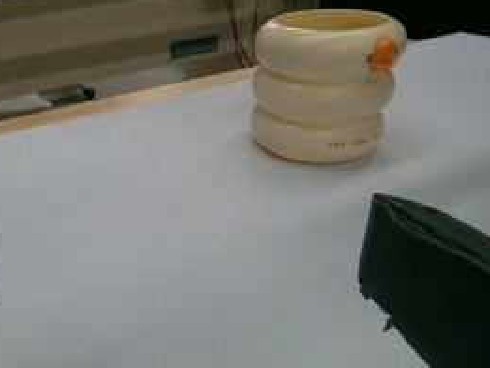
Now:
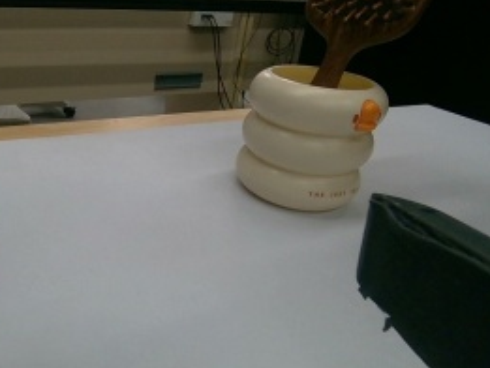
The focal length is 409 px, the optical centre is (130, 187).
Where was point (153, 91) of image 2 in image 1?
[168, 60]
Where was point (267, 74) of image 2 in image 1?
[272, 25]
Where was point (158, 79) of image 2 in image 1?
[173, 48]
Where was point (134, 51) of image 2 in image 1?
[144, 22]
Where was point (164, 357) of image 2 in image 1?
[186, 327]
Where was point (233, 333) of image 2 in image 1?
[256, 296]
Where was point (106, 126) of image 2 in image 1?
[118, 103]
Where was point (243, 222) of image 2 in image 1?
[261, 183]
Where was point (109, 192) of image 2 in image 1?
[124, 169]
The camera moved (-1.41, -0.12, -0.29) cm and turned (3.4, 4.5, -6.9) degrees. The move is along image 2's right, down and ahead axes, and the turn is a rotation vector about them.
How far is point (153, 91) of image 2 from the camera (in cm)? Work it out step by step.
Same point in image 1: (168, 60)
Lens distortion: small
Corrected for the turn = (168, 60) rotated by (-3.4, -4.5, 6.9) degrees = (149, 90)
Parallax in x = 149 − 153 = -4 px, too small to triangulate
Estimated depth ≈ 163.0 cm
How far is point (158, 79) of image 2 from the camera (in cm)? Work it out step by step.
Same point in image 1: (173, 48)
Lens distortion: small
Corrected for the turn = (173, 48) rotated by (-3.4, -4.5, 6.9) degrees = (155, 79)
Parallax in x = 155 − 158 = -3 px, too small to triangulate
Estimated depth ≈ 161.2 cm
